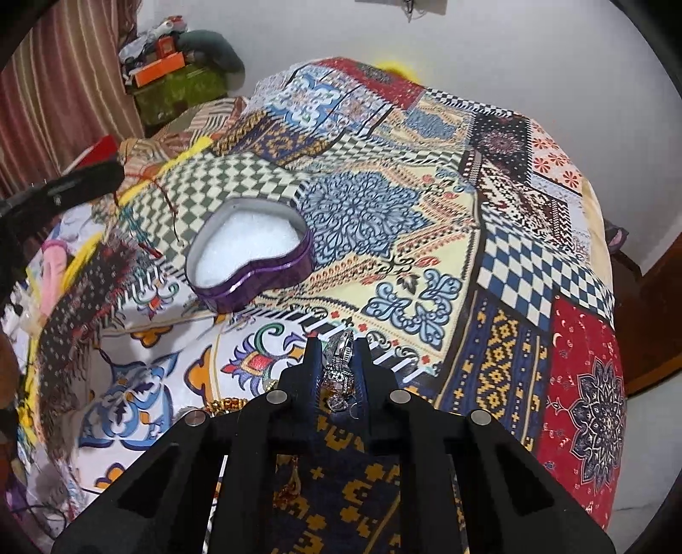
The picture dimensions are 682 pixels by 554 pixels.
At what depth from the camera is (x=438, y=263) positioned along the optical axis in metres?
0.167

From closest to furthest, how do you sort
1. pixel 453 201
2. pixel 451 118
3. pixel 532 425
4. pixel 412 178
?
pixel 532 425, pixel 453 201, pixel 412 178, pixel 451 118

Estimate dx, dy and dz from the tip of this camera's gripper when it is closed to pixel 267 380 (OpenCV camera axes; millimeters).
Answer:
(-35, 16, 1)

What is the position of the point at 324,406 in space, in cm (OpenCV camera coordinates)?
(-0.4, 6.3, 12.2)

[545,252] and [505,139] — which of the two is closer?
[545,252]

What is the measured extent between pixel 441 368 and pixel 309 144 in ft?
1.243

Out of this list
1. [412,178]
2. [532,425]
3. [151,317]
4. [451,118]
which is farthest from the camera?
[451,118]

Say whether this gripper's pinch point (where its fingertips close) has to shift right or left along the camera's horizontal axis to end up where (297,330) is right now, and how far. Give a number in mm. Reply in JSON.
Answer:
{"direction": "left", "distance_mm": 21}

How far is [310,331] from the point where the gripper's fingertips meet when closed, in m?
0.022

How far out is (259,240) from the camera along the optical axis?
20.0cm

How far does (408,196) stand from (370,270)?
0.105 m

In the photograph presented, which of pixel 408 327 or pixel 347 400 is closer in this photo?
pixel 347 400

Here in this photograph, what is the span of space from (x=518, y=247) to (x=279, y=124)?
1.349 feet

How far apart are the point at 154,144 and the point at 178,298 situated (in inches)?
33.89

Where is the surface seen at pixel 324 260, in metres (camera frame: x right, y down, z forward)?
(-0.007, -0.017, 0.212)

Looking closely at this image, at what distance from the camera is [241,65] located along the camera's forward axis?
110.4cm

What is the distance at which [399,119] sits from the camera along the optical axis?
17.59 inches

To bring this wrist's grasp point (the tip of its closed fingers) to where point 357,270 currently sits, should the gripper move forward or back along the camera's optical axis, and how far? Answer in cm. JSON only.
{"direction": "forward", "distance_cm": 6.1}

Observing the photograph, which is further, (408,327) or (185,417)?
(408,327)

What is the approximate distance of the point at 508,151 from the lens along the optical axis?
0.411 metres

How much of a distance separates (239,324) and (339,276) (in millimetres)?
79

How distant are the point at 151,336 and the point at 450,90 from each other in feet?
4.578

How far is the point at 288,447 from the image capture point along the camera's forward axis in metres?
0.066

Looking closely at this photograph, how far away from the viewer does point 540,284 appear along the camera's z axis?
0.173m

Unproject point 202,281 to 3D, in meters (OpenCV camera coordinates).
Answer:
(-0.095, 0.000, 0.177)

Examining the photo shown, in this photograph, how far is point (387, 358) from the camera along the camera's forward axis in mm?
137

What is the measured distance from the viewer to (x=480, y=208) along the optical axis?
230 millimetres
